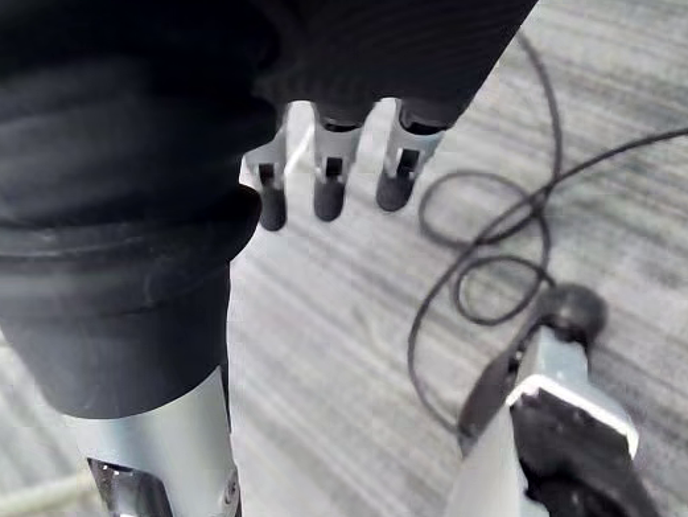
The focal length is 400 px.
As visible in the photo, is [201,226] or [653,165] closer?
[201,226]

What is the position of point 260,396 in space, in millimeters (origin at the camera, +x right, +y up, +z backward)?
(-125, -205, -594)

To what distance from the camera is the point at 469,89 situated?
0.102 m

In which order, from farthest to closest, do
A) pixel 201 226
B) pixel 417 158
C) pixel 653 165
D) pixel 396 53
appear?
pixel 653 165, pixel 417 158, pixel 396 53, pixel 201 226

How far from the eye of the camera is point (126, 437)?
0.061m

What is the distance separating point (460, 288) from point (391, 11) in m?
0.469

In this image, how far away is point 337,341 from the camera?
1.830 ft

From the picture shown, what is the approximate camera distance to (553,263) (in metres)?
0.482

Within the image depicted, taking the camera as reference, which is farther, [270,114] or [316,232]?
[316,232]

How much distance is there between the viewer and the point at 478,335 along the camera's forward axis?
1.633 ft

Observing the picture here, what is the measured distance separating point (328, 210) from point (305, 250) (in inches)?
14.65

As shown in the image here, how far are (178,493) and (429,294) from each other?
18.61 inches

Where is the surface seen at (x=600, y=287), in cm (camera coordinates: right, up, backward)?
(28.4, -3.2, -46.8)

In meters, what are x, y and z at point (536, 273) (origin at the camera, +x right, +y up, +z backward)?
(0.225, -0.017, -0.487)

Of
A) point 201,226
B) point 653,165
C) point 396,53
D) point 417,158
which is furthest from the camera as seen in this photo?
point 653,165

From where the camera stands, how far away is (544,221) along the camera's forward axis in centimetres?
48.9

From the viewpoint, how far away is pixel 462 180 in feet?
1.693

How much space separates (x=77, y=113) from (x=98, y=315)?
26 millimetres

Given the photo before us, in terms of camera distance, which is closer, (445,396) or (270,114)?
(270,114)

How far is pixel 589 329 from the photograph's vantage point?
0.467 meters

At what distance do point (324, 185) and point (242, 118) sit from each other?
13.7 centimetres

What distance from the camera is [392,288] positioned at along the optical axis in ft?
1.761

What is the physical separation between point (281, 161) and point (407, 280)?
393 mm
